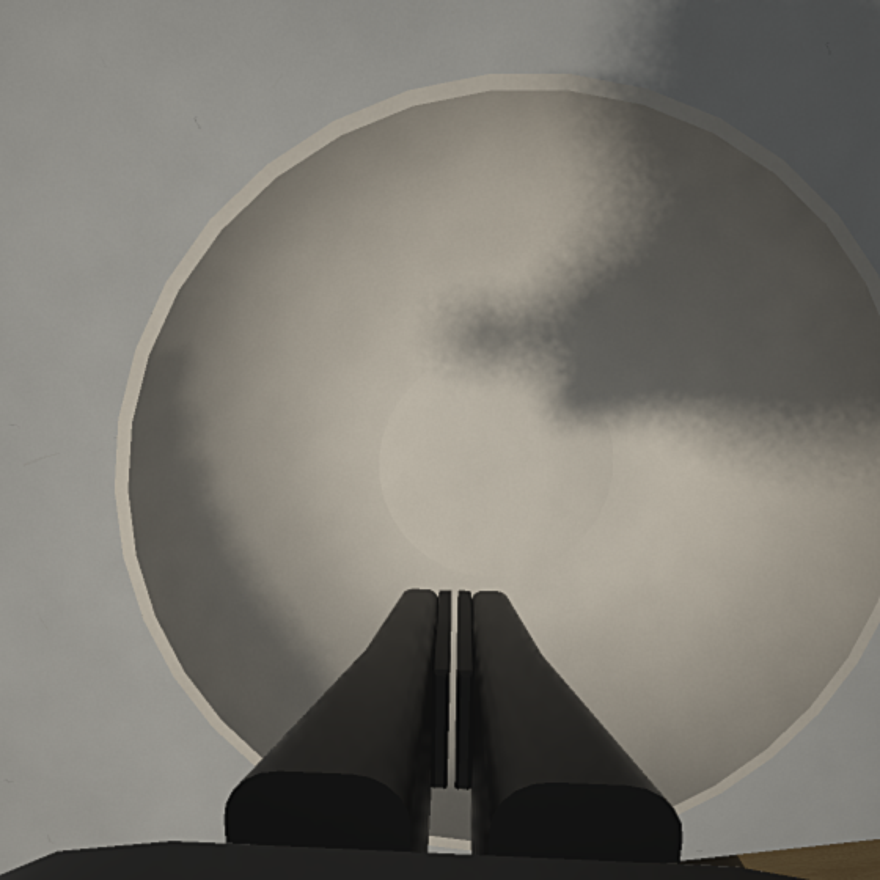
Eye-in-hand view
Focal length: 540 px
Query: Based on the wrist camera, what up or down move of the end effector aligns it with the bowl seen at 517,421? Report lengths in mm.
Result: 19 millimetres up
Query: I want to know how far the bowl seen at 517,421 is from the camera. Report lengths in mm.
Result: 170 millimetres
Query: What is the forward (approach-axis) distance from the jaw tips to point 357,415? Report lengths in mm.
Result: 89 millimetres
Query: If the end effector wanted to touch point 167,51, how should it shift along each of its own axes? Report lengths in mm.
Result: 82 millimetres left; 124 millimetres up; 92 millimetres forward
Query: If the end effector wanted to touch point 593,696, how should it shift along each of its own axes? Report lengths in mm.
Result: 43 millimetres right; 65 millimetres down; 75 millimetres forward
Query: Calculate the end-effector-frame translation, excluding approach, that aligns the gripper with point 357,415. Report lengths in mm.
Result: 31 millimetres left; 21 millimetres up
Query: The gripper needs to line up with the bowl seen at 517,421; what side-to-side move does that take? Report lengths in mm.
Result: 19 millimetres right
